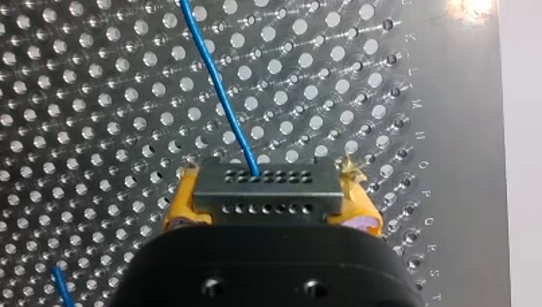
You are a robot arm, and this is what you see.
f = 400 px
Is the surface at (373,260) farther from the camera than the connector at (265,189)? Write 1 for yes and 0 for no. 0
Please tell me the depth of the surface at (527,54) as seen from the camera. 25.7 cm
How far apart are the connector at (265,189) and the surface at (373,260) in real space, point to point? 4.6 cm
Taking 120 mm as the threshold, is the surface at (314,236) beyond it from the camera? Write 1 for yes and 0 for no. 0
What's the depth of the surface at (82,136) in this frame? 29.2 cm
